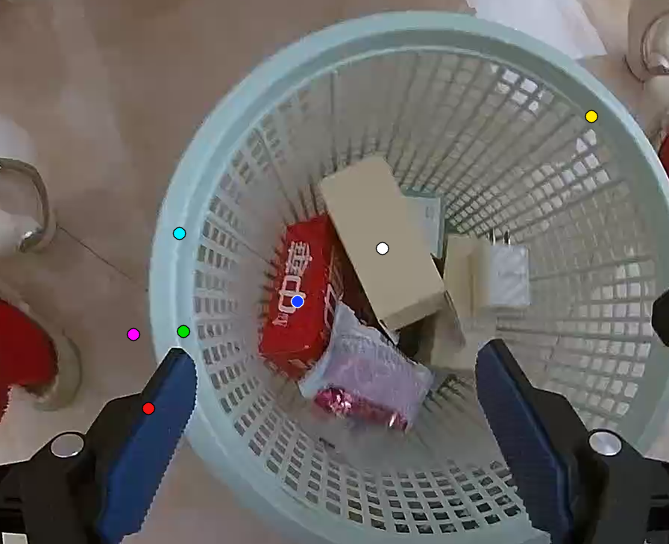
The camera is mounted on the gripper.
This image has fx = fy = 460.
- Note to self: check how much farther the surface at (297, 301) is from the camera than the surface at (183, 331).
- Approx. 0.110 meters
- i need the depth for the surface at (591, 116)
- Approx. 0.194 meters
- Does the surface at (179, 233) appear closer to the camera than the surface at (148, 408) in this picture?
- Nope
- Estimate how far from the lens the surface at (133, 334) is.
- Approx. 0.388 meters
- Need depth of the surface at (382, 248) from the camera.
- Approx. 0.270 meters
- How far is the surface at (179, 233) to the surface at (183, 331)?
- Approx. 0.037 meters
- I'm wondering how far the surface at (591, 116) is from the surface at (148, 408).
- Approx. 0.225 meters
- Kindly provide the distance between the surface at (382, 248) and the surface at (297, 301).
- Approx. 0.059 meters
